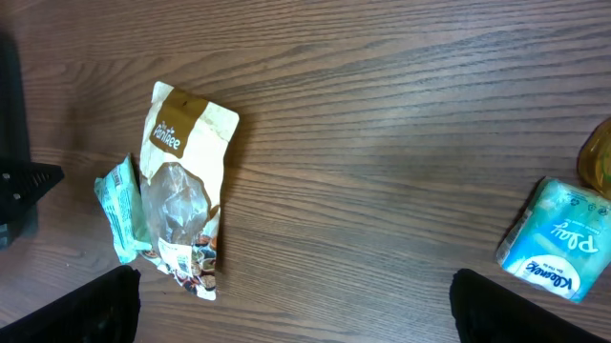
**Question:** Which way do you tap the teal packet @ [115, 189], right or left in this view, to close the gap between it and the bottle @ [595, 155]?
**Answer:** Right

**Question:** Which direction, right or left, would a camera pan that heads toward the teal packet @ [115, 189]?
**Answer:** Left

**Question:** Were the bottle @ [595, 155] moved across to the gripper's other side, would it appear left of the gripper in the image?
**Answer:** Yes

